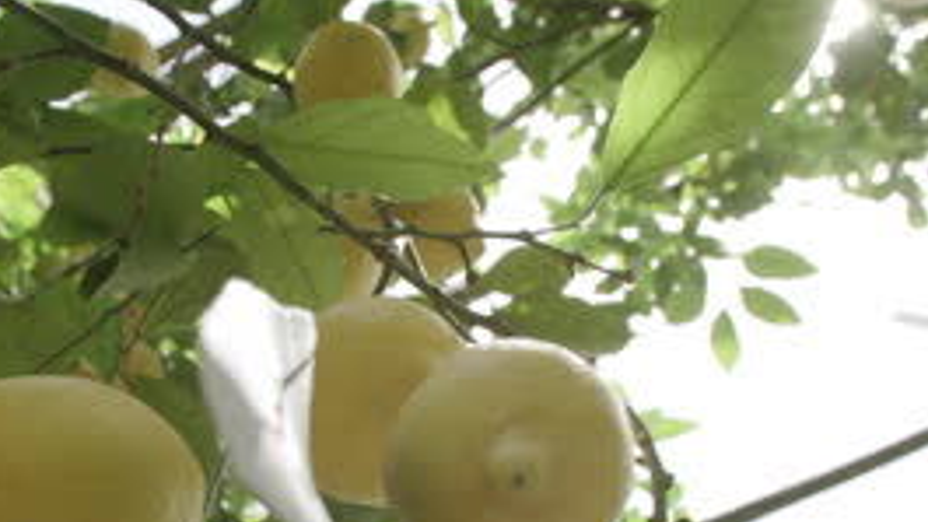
Work out which of the green leaf located at <372, 148> and the lemon located at <61, 485> is closer to the camera.
lemon
Calculate the distance from the green leaf located at <372, 148> to the lemon located at <61, 485>. (in centimeters)
19.2
